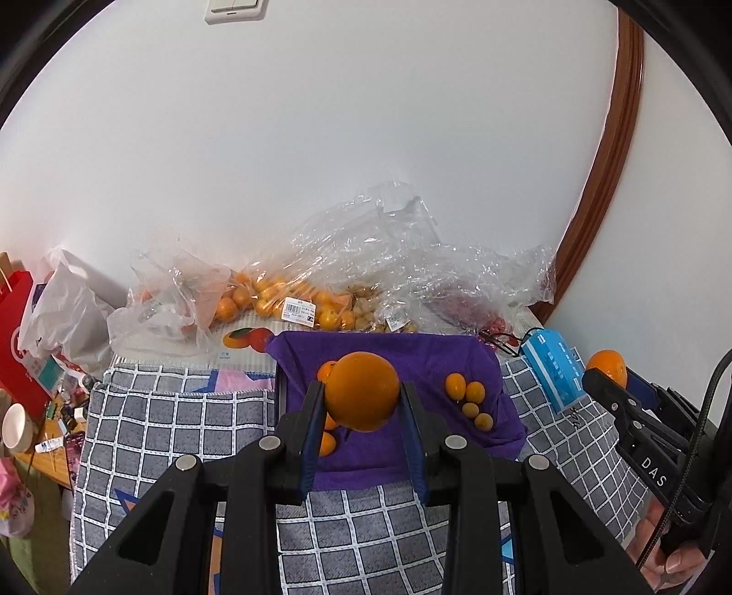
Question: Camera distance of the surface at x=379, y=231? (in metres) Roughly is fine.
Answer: About 0.43m.

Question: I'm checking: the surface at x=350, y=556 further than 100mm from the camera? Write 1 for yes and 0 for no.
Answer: 1

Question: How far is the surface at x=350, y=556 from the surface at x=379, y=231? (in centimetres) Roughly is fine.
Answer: About 44cm.

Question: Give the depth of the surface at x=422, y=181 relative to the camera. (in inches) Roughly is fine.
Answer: About 17in.

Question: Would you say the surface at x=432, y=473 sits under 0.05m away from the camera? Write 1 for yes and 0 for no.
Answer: 0

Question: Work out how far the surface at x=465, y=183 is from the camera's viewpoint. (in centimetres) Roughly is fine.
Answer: About 44cm.

